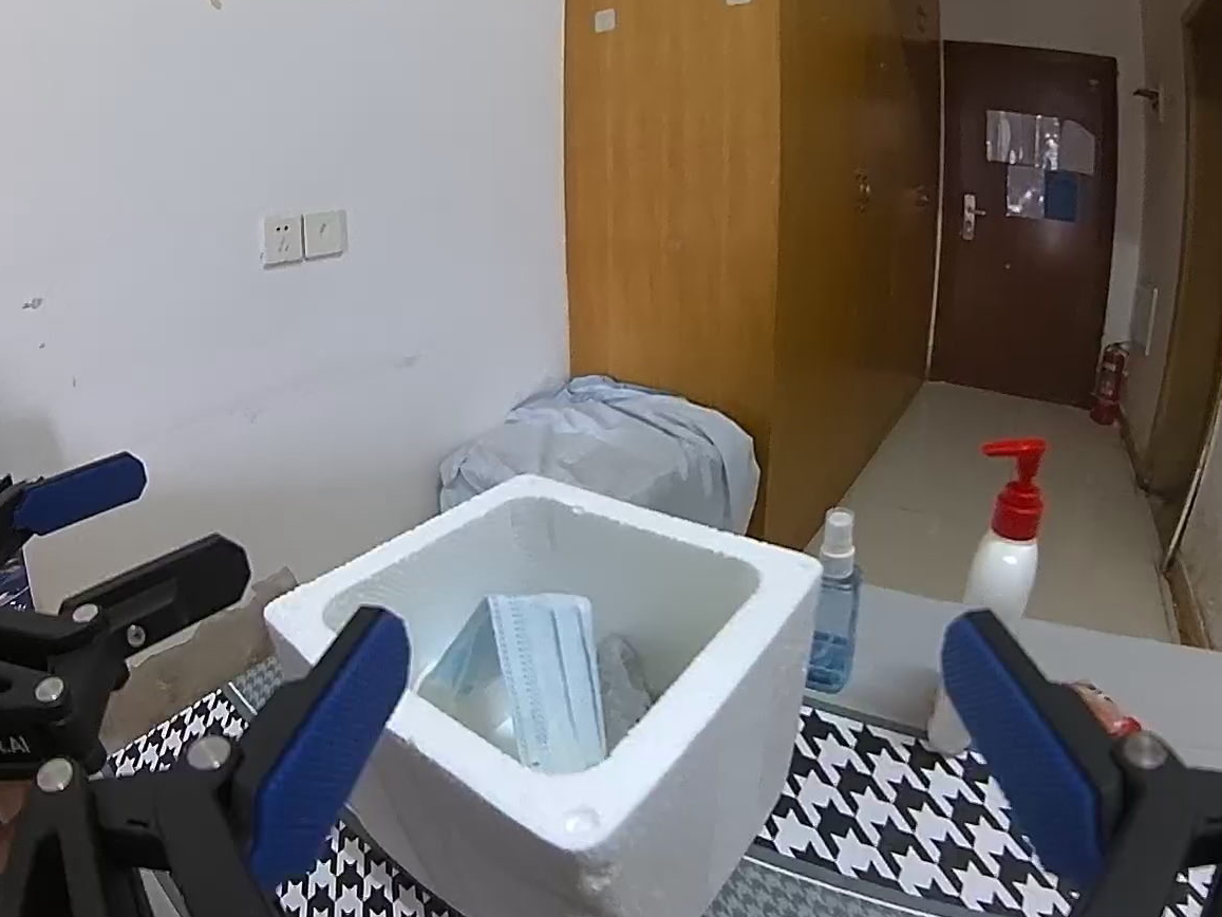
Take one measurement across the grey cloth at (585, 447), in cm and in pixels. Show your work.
Actual span: about 63.7 cm
Edge pixels: (477, 439), (755, 460)
Span in pixels = sqrt((755 - 477)^2 + (460 - 439)^2) = 279 px
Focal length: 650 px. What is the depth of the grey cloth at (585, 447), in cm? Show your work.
Depth = focal length * actual span / span in pixels = 650 * 63.7 / 279 = 148.4 cm
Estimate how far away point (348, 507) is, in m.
1.199
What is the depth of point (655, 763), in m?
0.170
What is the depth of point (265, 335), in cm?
97.9
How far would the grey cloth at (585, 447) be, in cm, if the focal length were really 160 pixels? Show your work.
Depth = focal length * actual span / span in pixels = 160 * 63.7 / 279 = 36.5 cm
